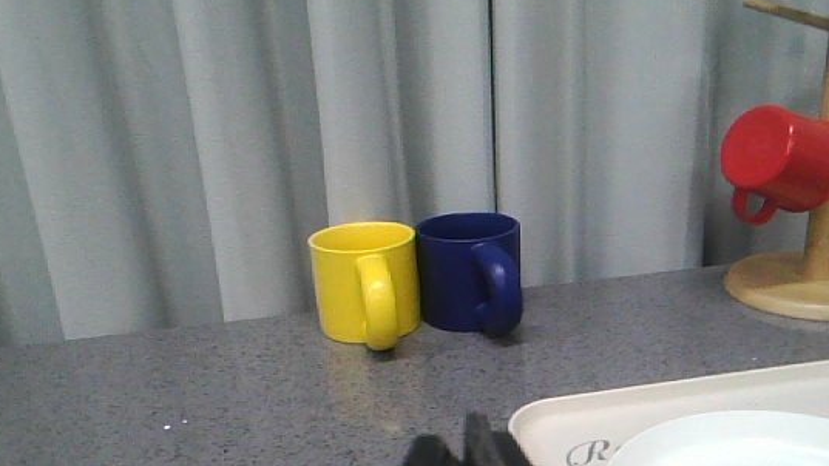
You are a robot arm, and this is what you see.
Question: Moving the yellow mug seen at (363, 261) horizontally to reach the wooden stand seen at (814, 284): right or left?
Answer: Right

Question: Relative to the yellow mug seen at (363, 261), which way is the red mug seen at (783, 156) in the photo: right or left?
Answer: Right

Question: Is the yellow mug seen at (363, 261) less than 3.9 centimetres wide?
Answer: No

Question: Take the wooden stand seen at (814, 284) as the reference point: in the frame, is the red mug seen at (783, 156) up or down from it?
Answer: Up

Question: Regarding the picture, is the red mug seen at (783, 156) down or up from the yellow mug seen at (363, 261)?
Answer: Up

